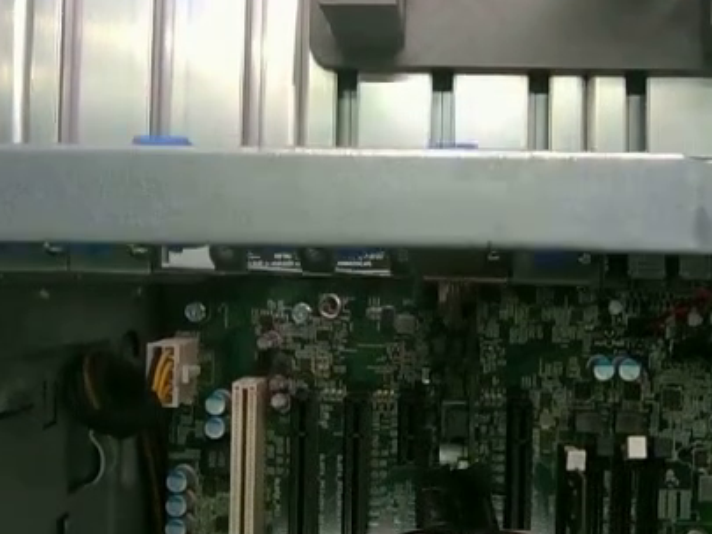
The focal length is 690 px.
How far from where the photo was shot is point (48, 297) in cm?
21.0

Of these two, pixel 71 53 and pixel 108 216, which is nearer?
pixel 108 216

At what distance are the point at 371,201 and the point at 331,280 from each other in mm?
155

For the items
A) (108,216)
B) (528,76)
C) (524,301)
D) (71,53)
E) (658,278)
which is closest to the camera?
(108,216)

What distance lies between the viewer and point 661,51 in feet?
0.89

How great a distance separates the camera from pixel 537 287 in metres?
0.26

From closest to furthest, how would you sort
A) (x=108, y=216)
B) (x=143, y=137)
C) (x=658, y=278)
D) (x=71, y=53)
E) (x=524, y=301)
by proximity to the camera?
(x=108, y=216) < (x=143, y=137) < (x=658, y=278) < (x=524, y=301) < (x=71, y=53)

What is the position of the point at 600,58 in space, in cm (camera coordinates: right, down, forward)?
(10.0, -8.5, 27.4)

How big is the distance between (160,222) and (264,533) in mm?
183

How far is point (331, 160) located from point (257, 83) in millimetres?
189

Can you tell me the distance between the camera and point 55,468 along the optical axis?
216mm

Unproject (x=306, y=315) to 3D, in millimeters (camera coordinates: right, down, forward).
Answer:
(-18, 19, 269)

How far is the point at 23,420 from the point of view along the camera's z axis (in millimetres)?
200

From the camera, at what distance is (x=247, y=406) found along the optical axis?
0.26 meters

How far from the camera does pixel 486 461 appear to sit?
10.15 inches

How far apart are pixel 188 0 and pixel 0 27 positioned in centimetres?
8.1

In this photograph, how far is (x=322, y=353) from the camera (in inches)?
10.60

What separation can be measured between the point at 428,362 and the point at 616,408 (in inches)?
2.88

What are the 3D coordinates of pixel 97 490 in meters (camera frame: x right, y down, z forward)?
(-0.087, 0.076, 0.241)

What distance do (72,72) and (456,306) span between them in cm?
18.8

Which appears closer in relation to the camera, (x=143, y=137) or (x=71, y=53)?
(x=143, y=137)

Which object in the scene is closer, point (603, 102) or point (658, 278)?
point (658, 278)

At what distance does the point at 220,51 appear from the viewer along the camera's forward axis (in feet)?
0.97
